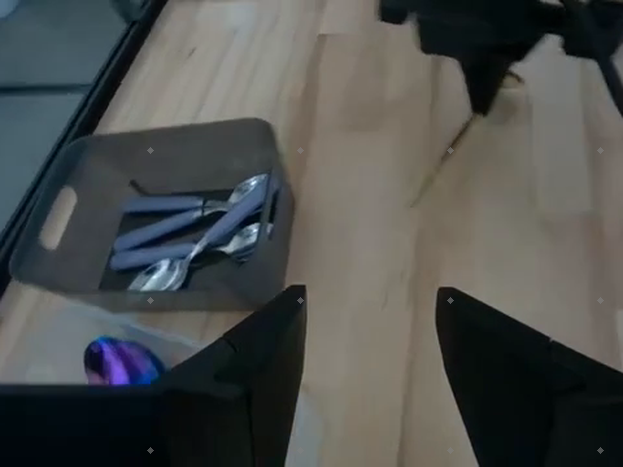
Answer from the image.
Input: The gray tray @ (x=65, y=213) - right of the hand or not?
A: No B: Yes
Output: A
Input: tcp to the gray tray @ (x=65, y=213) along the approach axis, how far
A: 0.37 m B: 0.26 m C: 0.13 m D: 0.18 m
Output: B
